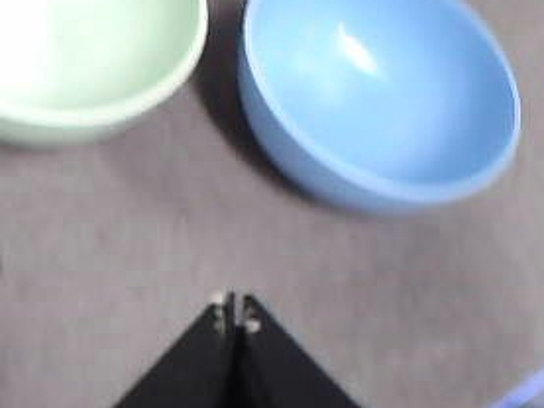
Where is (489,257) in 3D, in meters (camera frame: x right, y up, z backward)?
(0.107, -0.026, -0.447)

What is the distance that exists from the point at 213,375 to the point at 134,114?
25.3 cm

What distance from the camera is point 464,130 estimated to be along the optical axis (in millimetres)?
434

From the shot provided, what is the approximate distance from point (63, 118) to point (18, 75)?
7.5cm

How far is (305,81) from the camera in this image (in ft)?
1.472

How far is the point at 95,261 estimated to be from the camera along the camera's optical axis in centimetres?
36.7

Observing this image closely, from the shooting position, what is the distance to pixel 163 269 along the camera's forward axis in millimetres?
377

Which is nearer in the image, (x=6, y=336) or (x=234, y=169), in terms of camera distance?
(x=6, y=336)

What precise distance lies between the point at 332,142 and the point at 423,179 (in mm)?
48

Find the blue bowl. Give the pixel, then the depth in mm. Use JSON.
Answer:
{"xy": [380, 77], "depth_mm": 464}

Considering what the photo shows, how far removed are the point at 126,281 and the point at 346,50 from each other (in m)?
0.178

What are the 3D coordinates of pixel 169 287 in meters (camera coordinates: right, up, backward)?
(-0.043, -0.035, -0.374)

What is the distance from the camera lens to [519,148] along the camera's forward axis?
0.492m

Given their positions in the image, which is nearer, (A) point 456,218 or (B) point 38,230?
(B) point 38,230

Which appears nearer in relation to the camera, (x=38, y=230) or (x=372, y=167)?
(x=38, y=230)

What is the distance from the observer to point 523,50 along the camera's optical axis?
533mm

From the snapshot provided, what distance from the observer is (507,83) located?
1.413ft

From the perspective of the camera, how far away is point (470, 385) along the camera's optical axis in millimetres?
406
